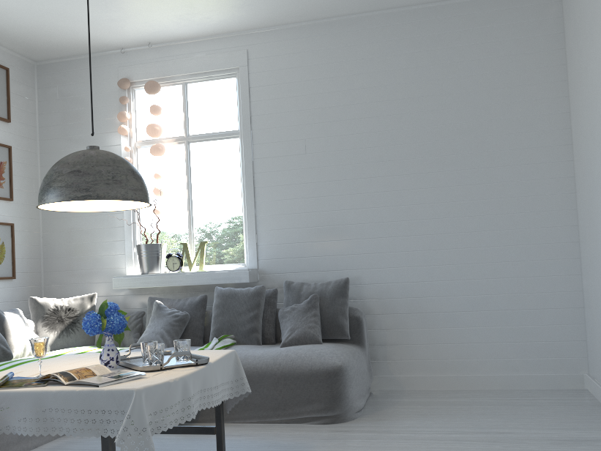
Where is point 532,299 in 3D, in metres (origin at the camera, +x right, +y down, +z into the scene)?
(2.12, 0.67, 5.94)

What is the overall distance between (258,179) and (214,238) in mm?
781

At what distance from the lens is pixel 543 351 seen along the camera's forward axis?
19.3ft

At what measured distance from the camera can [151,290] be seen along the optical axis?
687 cm

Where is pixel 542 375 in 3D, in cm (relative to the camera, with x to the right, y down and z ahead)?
(219, 136, 586)

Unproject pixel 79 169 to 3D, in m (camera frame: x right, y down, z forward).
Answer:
(-1.12, -0.28, 3.29)

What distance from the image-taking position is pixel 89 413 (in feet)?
9.08

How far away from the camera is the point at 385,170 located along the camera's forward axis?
6.33 meters

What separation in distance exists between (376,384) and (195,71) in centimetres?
370

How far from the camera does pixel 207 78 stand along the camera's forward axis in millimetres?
6889

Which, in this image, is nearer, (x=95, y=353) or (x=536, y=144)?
(x=95, y=353)

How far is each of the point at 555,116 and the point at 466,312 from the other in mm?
1976

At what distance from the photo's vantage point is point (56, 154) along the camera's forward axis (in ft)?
23.8

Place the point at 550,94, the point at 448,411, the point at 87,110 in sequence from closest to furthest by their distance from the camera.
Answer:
1. the point at 448,411
2. the point at 550,94
3. the point at 87,110

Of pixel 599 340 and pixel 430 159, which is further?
pixel 430 159

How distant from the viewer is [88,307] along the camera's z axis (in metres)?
6.58

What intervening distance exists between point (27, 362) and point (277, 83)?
3.53m

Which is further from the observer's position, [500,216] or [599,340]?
[500,216]

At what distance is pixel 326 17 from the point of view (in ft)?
21.4

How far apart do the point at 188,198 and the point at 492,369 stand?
349 centimetres

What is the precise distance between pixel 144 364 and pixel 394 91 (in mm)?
3944

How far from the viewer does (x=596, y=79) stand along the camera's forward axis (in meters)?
4.74

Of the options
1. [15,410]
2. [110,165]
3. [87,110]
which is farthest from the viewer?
[87,110]
